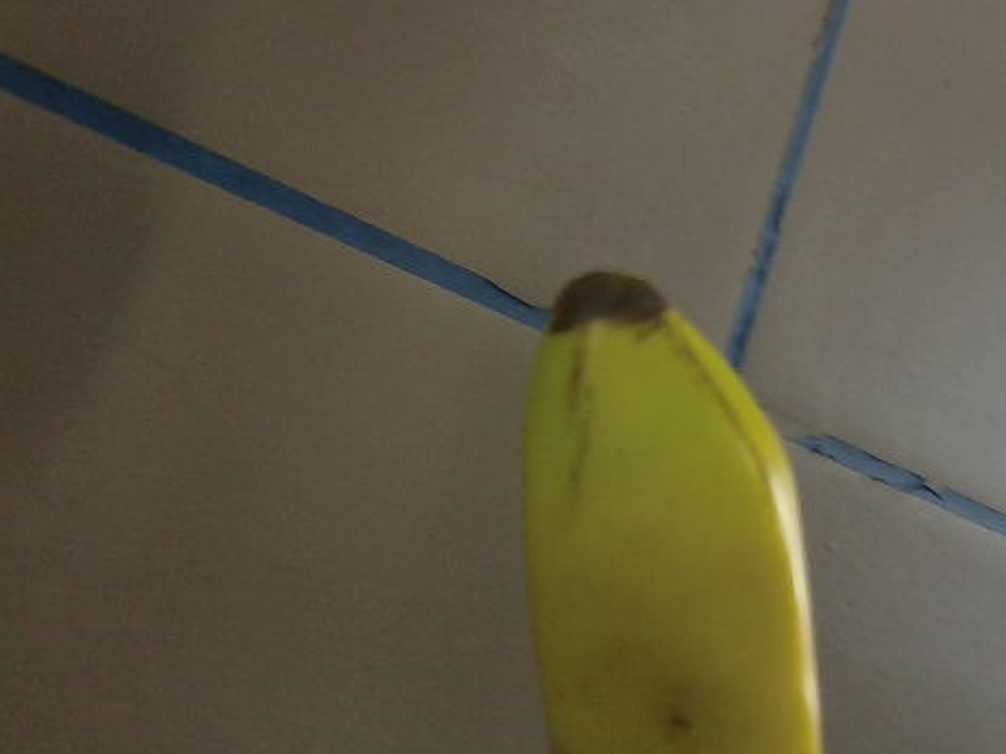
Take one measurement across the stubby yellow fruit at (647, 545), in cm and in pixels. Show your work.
Real span ≈ 3.7 cm
Edge pixels: (528, 556), (800, 531)
Apparent span = √((800 - 528)² + (556 - 531)²) = 273 px
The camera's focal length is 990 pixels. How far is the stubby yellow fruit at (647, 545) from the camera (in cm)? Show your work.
Distance from the camera = focal length · real span / apparent span = 990 · 3.7 / 273 = 13.4 cm
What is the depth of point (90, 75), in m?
0.309
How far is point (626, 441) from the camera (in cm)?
13.6
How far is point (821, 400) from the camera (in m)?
0.447
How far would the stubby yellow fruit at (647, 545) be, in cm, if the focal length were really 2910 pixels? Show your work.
Distance from the camera = focal length · real span / apparent span = 2910 · 3.7 / 273 = 39.4 cm
